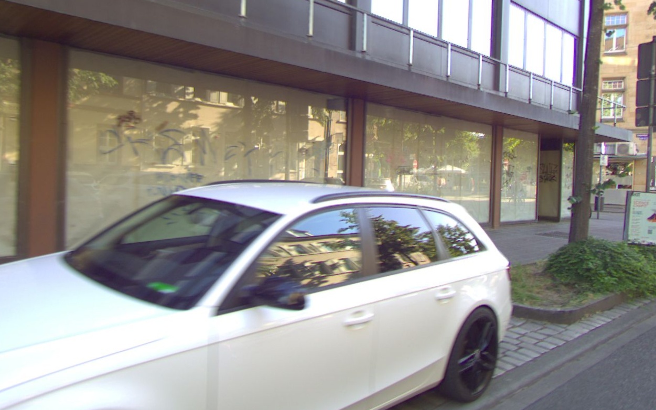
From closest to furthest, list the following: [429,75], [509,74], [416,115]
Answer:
[429,75] → [416,115] → [509,74]

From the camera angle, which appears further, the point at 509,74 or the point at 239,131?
the point at 509,74

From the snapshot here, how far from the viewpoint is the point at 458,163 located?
13.5 m

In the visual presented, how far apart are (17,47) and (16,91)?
19.9 inches

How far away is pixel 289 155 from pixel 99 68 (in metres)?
3.68

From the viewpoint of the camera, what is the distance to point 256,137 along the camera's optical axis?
8665 mm

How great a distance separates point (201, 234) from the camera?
3.71m

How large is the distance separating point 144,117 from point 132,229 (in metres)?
4.08

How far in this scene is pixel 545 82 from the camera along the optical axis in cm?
1693

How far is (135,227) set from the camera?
135 inches

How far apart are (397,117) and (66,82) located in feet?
23.5

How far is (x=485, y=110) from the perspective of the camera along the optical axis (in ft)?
41.0

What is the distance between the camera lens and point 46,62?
6.02 metres

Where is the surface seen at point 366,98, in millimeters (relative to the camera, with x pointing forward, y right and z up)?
(10632, 754, 2079)

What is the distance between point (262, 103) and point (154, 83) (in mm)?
2048

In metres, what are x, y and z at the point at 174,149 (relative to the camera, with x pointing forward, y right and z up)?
(7.52, -2.29, 0.80)

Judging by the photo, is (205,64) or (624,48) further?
(624,48)

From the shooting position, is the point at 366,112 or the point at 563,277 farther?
the point at 366,112

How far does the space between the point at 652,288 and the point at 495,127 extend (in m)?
7.69

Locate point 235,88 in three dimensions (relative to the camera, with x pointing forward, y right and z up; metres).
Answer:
(8.26, -1.51, 1.81)

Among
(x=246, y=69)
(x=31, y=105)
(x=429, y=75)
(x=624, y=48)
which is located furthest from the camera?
(x=624, y=48)

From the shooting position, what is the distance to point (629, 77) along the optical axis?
1326 inches

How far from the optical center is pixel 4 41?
18.8 feet
